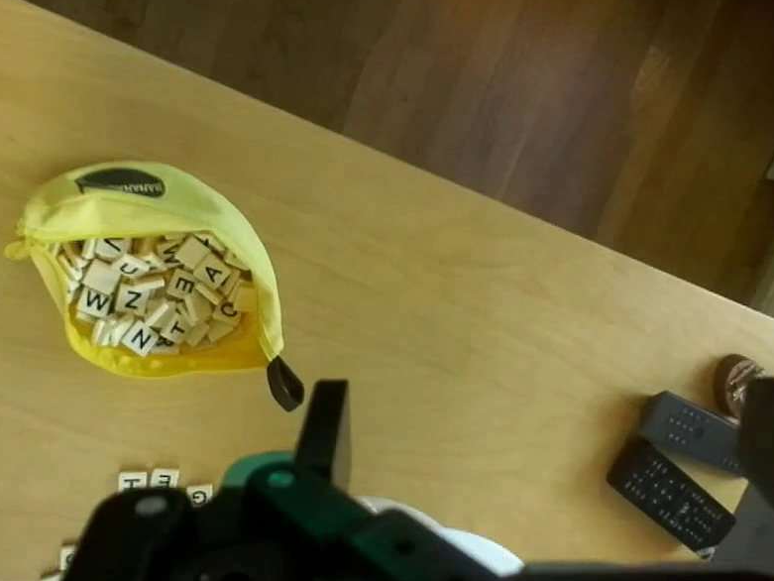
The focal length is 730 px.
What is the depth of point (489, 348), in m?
0.604
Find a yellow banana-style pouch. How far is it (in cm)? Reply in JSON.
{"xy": [198, 203], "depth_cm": 45.6}
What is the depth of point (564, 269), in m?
0.603
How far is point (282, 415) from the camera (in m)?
0.561
